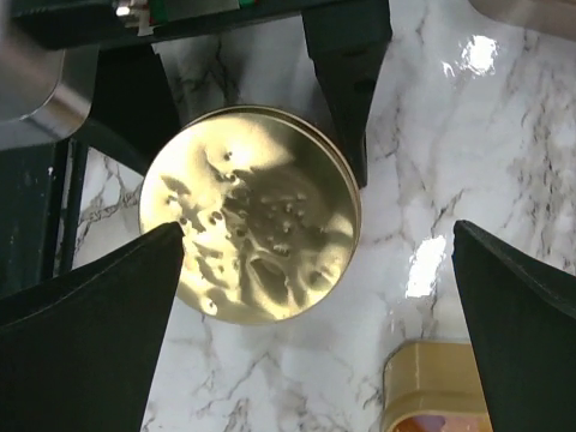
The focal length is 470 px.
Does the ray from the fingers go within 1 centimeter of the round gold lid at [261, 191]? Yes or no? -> no
